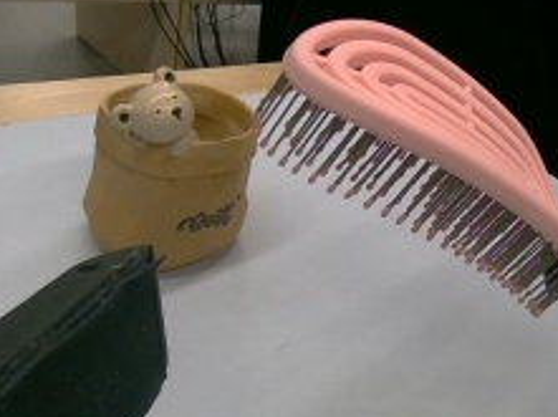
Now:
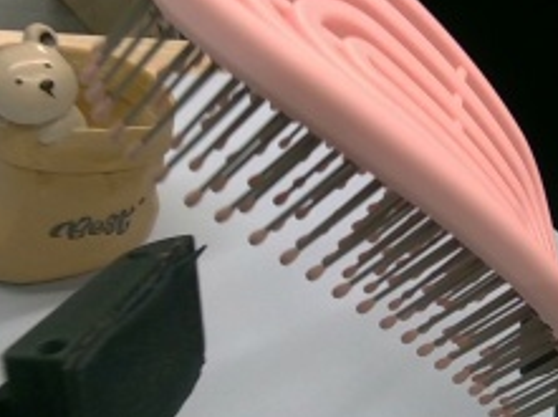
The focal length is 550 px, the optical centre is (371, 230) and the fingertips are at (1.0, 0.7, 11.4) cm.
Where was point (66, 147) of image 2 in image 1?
[188, 158]
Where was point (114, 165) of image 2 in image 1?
[220, 169]
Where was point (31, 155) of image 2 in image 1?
[164, 167]
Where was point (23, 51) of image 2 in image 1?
[155, 88]
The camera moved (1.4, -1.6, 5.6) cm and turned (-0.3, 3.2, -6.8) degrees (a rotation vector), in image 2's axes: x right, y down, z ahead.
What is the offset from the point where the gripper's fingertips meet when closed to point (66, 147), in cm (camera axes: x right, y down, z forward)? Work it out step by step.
Same point in image 1: (188, 158)
Lens distortion: small
Corrected for the turn = (188, 158) rotated by (0.3, -3.2, 6.8) degrees = (163, 130)
Shift in x = 163 − 66 = 97 px
Pixels from centre = 163 − 371 = -208 px
Depth = (focal length × move right − pixels from centre × move ahead) / shift = (550 × 1.4 − (-208) × 5.6) / 97 = (770 − (-1164.8)) / 97 = 1934.8 / 97 = 19.9 cm
Right of the camera = (x − centre x) × depth / focal length = (66 − 371) × 19.9 / 550 = -11.0 cm
Down from the camera = (y − centre y) × depth / focal length = (147 − 230) × 19.9 / 550 = -3.0 cm
From the fingertips = (right, down, depth) − fingertips = (-11.0, -3.0, 19.9) − (1.0, 0.7, 11.4) = (-12.0, -3.7, 8.5) cm
Between the fingers? no
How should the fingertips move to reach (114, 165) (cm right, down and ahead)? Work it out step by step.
Same point in image 1: (220, 169)
Lens distortion: small
Corrected for the turn = (220, 169) rotated by (0.3, -3.2, 6.8) degrees = (195, 145)
Shift in x = 195 − 114 = 81 px
Pixels from centre = 195 − 371 = -176 px
Depth = (focal length × move right − pixels from centre × move ahead) / shift = (550 × 1.4 − (-176) × 5.6) / 81 = (770 − (-985.6)) / 81 = 1755.6 / 81 = 21.7 cm
Right of the camera = (x − centre x) × depth / focal length = (114 − 371) × 21.7 / 550 = -10.1 cm
Down from the camera = (y − centre y) × depth / focal length = (165 − 230) × 21.7 / 550 = -2.6 cm
From the fingertips = (right, down, depth) − fingertips = (-10.1, -2.6, 21.7) − (1.0, 0.7, 11.4) = (-11.1, -3.3, 10.3) cm
Between the fingers? no
